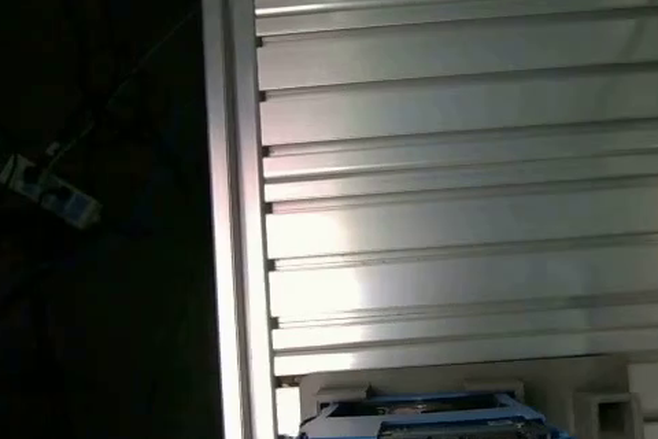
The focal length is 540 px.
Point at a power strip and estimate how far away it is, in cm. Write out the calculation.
Location: (50, 191)
Opposite edges: (5, 166), (98, 221)
Size in pixels = √((98 − 5)² + (221 − 166)²) = 108 px
Physical size ≈ 25.3 cm
Depth = focal length × physical size ÷ size in pixels = 540 × 25.3 ÷ 108 = 126.5 cm
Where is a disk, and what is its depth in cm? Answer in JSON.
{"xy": [421, 436], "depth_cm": 21.2}
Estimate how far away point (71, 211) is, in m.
1.216
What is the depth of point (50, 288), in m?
1.210
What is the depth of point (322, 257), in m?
0.373
